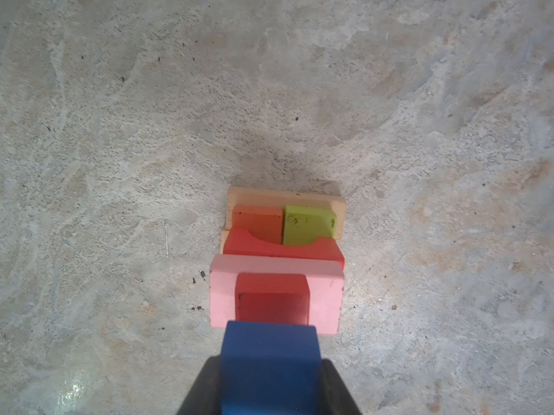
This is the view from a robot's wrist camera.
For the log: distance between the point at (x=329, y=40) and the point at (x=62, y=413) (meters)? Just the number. 0.342
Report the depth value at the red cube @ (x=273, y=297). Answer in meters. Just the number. 0.110
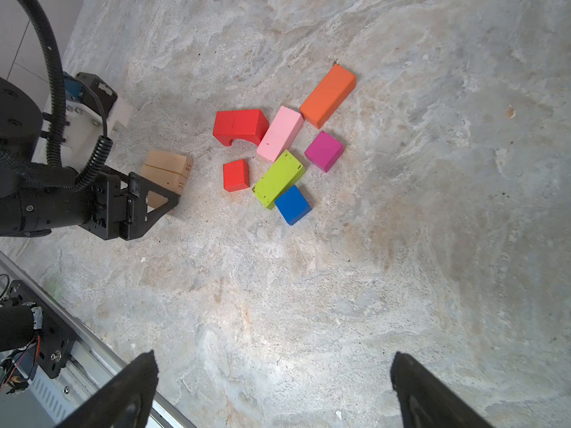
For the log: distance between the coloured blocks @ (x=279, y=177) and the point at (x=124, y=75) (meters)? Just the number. 0.374
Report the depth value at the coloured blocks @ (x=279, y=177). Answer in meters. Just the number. 0.278
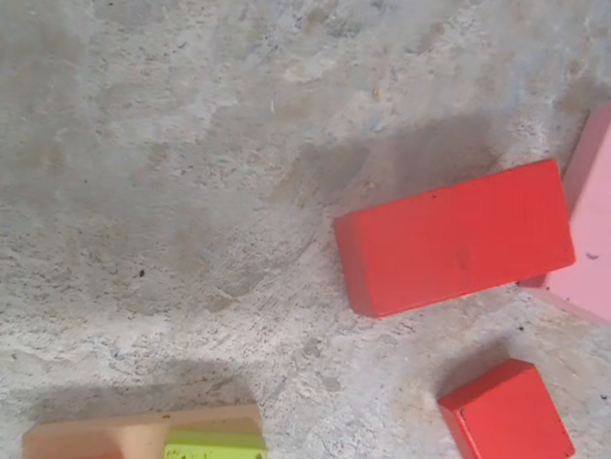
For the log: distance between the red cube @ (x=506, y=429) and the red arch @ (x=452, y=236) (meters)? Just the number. 0.061
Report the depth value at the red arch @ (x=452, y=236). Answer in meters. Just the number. 0.166
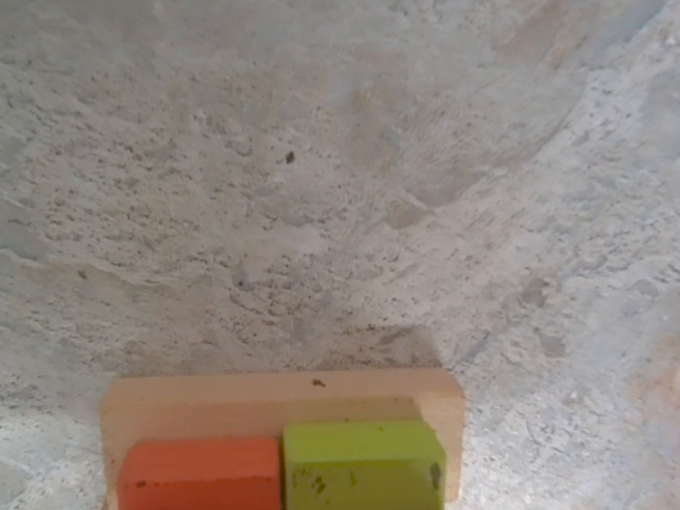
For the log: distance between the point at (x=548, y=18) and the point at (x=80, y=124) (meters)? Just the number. 0.097
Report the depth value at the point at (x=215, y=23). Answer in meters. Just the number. 0.116
